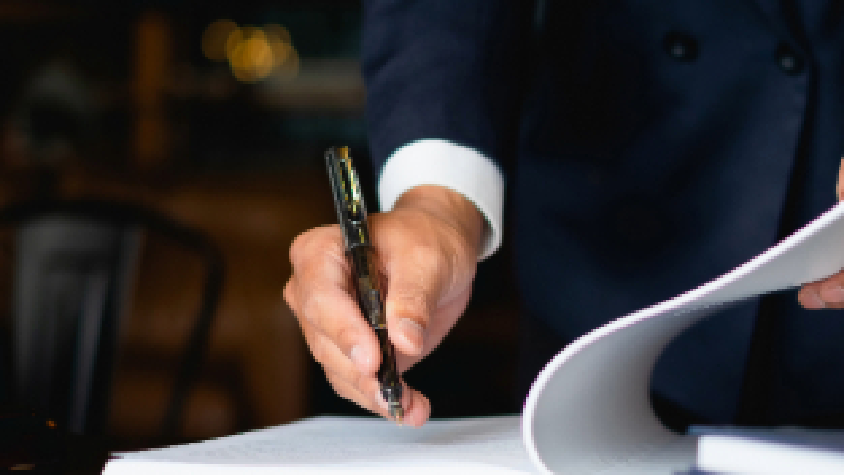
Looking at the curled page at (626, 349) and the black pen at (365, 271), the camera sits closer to the curled page.
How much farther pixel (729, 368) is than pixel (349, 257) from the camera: 25.4 centimeters.
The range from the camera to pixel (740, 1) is 88.9 centimeters.
